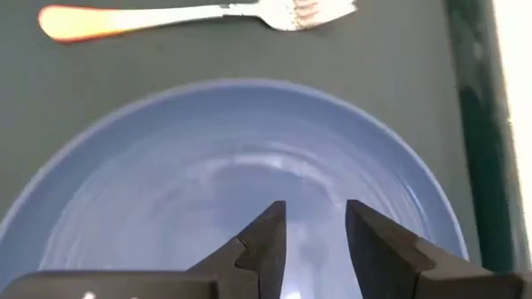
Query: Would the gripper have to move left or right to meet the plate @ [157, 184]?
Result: My answer: left.
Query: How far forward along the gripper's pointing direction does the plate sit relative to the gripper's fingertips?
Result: 4.5 cm from the fingertips.
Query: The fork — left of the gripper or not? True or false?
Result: True
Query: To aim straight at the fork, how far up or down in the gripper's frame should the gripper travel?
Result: It's 7.2 cm up.
